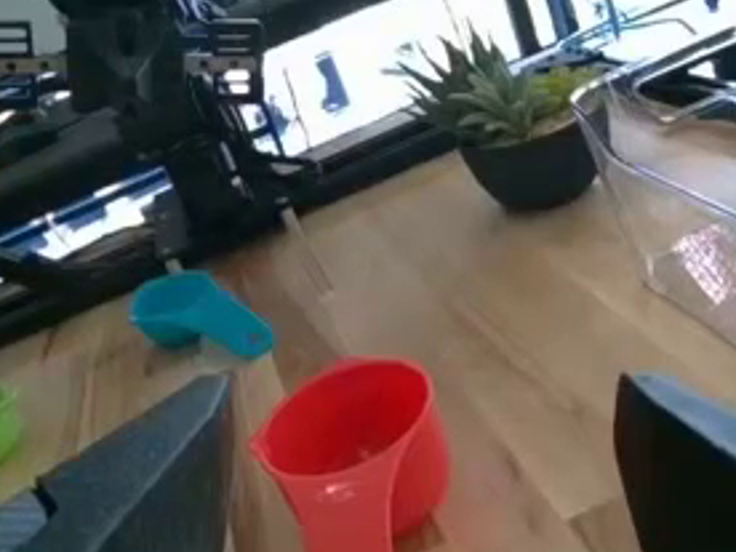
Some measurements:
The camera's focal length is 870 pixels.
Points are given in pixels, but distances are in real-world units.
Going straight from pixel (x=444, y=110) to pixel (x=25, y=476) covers 0.360m.
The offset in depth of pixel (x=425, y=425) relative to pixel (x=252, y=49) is -0.243m.
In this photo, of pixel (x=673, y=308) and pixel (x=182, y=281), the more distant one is pixel (x=182, y=281).
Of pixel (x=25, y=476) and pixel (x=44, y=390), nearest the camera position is pixel (x=25, y=476).
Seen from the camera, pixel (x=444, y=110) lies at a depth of 0.596m.
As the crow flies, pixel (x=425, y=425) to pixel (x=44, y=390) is 0.382m.
